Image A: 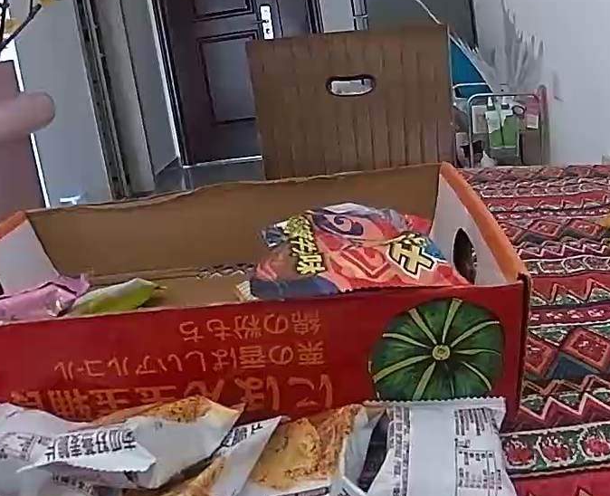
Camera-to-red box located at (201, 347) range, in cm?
approximately 27.5 cm

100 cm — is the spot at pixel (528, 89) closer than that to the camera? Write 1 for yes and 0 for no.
0

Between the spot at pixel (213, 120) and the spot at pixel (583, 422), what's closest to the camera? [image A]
the spot at pixel (583, 422)

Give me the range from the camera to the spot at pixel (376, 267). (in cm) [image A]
approximately 27.1 cm

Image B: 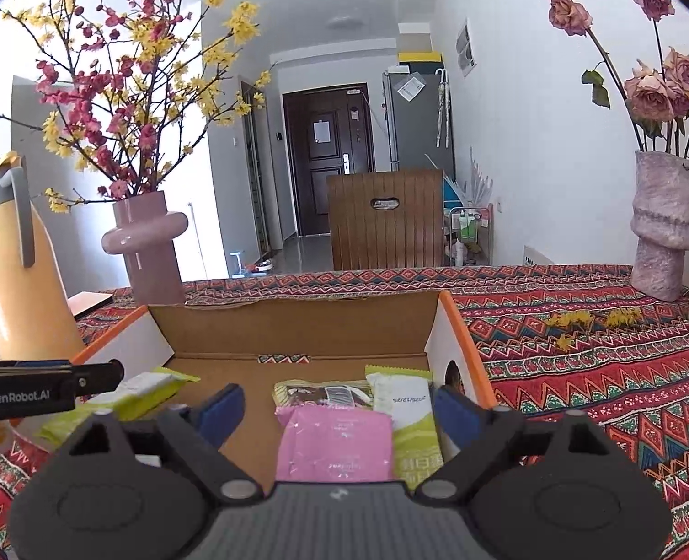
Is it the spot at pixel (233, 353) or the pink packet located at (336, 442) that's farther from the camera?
the spot at pixel (233, 353)

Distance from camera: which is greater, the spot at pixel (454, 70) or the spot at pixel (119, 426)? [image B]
the spot at pixel (454, 70)

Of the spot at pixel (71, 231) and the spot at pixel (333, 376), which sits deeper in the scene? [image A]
the spot at pixel (71, 231)

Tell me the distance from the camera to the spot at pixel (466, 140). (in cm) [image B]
approximately 225.4 cm

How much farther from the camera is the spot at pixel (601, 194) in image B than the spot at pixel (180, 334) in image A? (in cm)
46.6 cm

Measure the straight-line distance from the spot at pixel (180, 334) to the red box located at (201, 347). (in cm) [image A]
approximately 1.0 cm

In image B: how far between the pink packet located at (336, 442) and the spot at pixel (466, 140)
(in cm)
approximately 254.1 cm

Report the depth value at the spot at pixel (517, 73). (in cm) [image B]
approximately 113.7 cm

